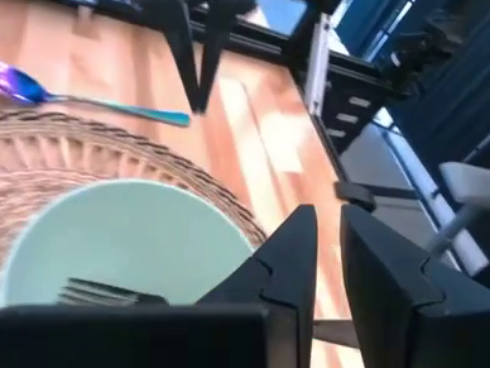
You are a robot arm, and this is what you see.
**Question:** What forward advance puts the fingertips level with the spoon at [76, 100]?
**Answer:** In the pointing direction, the distance still to close between the jaws and the spoon at [76, 100] is 31.5 centimetres.

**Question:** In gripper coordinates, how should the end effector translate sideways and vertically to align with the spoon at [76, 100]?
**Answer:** The alignment correction needed for the spoon at [76, 100] in the gripper's own frame is 23.5 centimetres to the left and 3.5 centimetres down.

